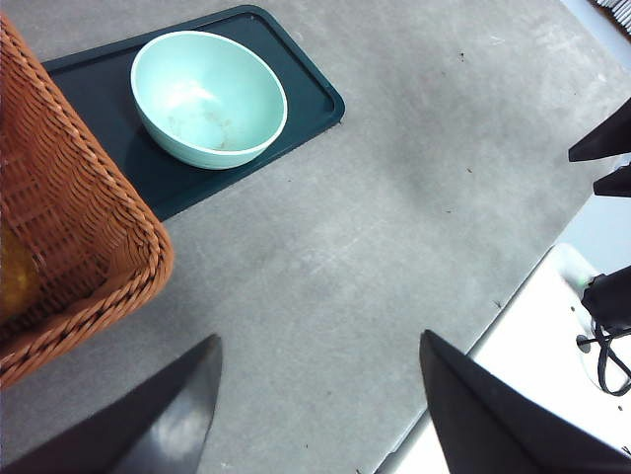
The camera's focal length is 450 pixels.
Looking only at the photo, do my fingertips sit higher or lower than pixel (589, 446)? higher
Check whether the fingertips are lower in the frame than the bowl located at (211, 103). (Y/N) Y
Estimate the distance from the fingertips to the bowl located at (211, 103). 0.347 metres
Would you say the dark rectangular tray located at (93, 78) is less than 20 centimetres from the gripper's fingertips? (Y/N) N
